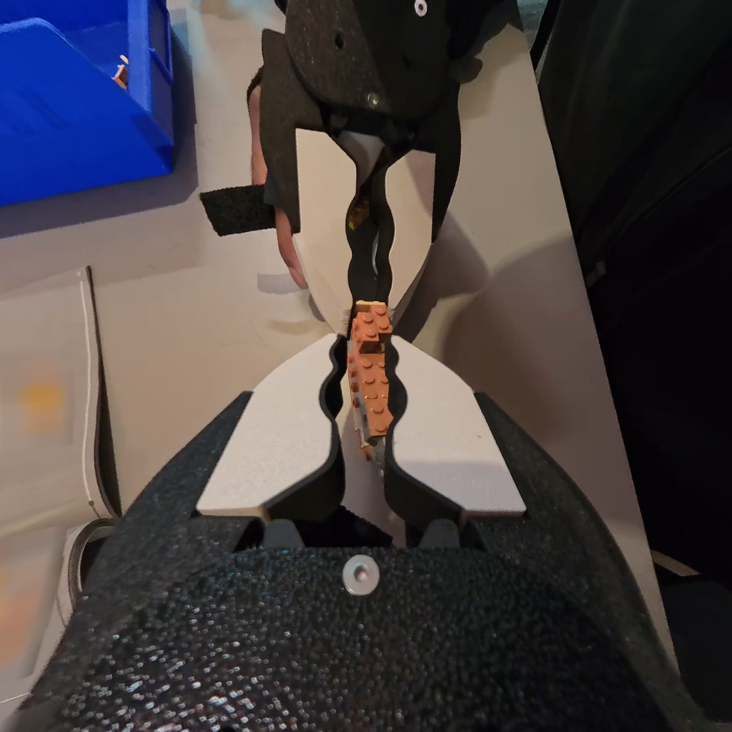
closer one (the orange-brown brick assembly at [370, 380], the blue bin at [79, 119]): The orange-brown brick assembly.
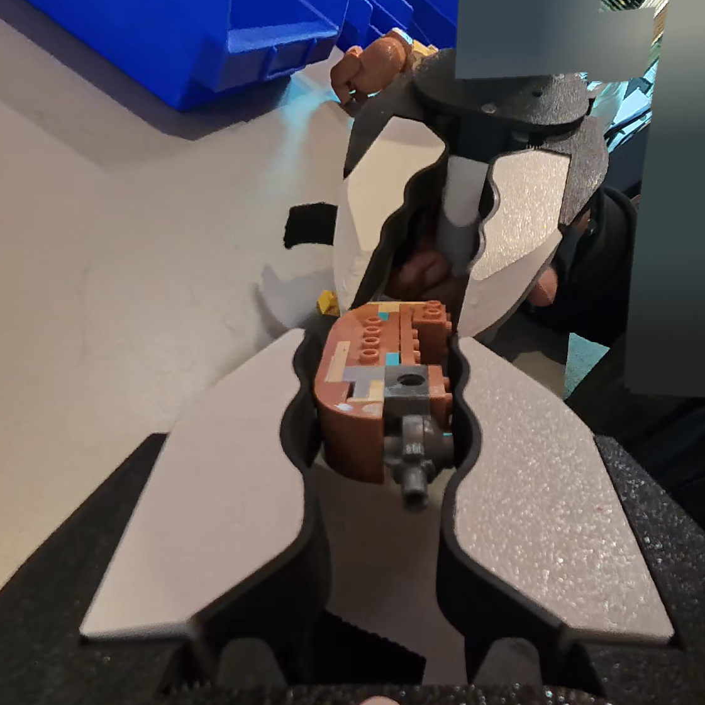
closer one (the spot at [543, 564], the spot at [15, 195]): The spot at [543, 564].
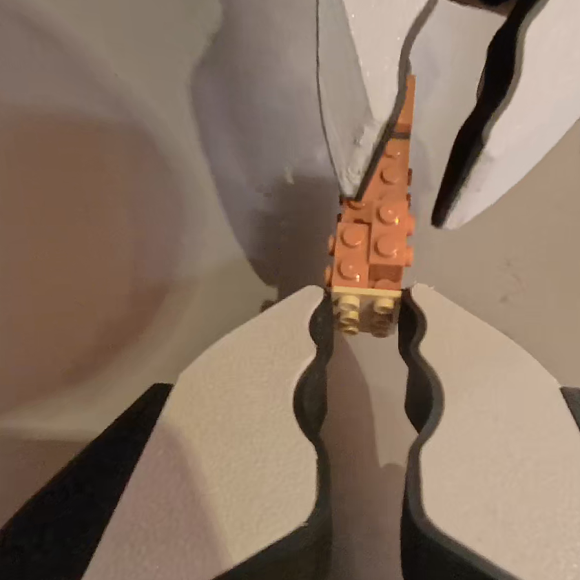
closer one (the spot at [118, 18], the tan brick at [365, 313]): The tan brick at [365, 313].
